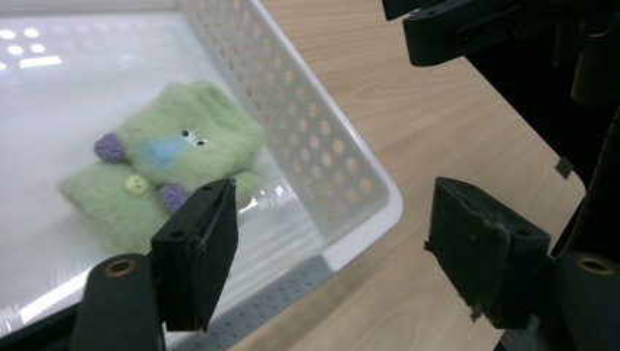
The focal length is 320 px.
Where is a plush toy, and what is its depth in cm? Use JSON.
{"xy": [186, 144], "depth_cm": 18.9}
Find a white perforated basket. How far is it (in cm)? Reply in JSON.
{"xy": [94, 53], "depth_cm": 24.9}
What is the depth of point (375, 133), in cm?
32.8
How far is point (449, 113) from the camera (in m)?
0.402
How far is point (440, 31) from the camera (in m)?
0.136
